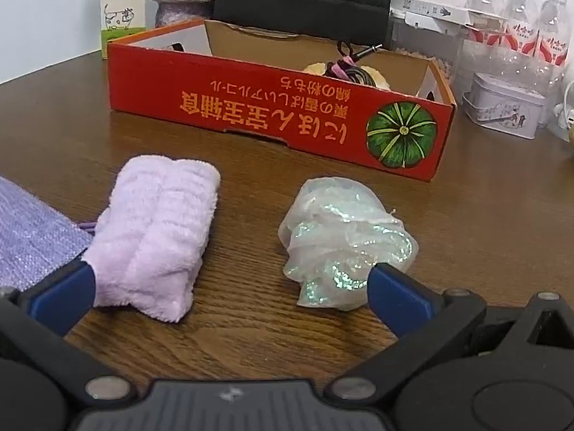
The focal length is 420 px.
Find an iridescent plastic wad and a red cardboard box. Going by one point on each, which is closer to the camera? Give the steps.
Iridescent plastic wad: at (344, 239), depth ≈ 16.9 cm
Red cardboard box: at (277, 104), depth ≈ 34.9 cm
Compare the depths: 16.9 < 34.9
Closer: iridescent plastic wad
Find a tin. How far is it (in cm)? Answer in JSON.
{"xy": [504, 104], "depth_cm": 46.9}
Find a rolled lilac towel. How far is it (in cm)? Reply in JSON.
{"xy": [158, 233], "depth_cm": 18.3}
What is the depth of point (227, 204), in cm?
27.8
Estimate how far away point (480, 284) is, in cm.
21.5
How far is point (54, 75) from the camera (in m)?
0.533
